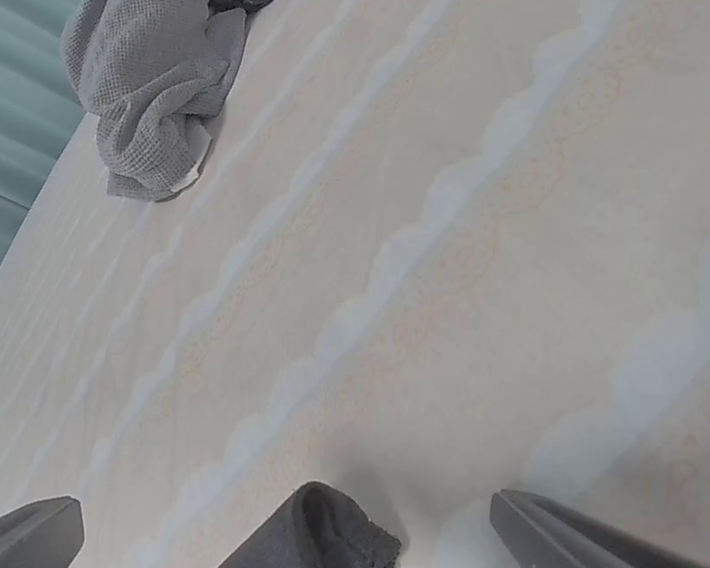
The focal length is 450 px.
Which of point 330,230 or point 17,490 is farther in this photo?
point 17,490

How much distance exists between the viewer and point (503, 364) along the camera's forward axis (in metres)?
0.110

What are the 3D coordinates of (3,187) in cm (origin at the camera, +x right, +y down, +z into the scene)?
(-121.0, -34.4, 125.3)

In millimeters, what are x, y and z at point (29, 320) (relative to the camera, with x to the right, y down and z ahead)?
(-411, 49, 480)

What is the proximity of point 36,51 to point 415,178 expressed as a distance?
1504mm

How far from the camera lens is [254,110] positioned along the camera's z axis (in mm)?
259

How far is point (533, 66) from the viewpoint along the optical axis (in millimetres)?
136

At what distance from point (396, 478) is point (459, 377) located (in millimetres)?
31

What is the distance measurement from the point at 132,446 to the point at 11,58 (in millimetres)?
1469

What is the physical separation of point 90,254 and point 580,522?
1.410 ft

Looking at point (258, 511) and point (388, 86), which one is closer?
point (258, 511)

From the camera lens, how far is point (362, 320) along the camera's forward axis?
0.472ft

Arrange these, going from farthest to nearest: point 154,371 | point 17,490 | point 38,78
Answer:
point 38,78
point 17,490
point 154,371

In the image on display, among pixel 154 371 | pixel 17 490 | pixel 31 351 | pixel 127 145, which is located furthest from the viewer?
pixel 31 351

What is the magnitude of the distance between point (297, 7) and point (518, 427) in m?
0.299

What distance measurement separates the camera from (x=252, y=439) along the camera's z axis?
15.4 centimetres

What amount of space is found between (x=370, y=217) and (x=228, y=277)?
8.1cm

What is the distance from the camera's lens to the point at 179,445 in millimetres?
180

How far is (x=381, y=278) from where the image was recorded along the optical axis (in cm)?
14.6

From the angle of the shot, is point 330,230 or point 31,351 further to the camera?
point 31,351

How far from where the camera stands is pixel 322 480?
0.424 ft

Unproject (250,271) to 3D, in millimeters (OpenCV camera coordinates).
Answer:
(-45, -5, 194)

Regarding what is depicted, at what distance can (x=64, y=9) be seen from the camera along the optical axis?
1033 millimetres
